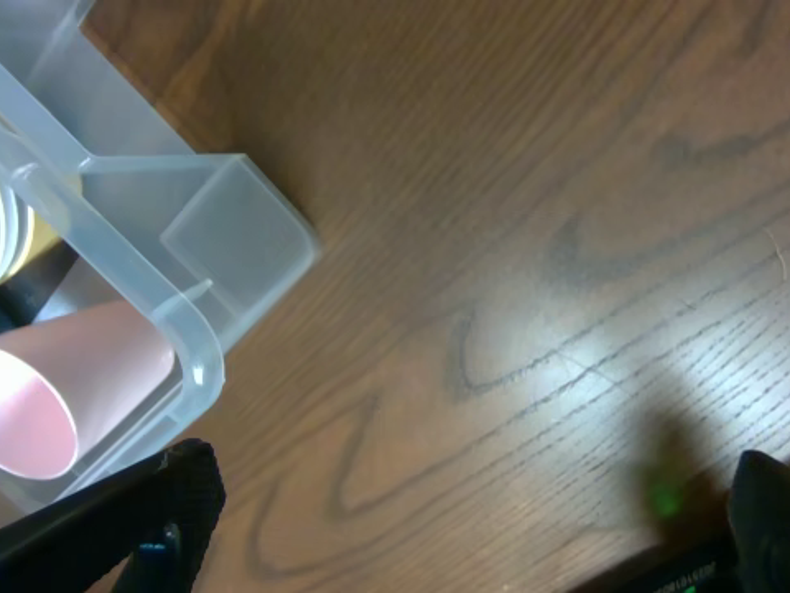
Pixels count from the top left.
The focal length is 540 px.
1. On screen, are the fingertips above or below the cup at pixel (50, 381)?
below
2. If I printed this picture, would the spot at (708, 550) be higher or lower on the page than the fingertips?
lower
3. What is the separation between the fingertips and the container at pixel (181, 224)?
about 27.2 cm
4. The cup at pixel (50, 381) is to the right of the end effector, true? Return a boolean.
false
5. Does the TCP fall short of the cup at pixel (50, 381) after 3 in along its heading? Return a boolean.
true
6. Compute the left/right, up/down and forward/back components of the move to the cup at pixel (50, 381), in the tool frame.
left by 18.2 cm; down by 5.8 cm; forward by 12.0 cm
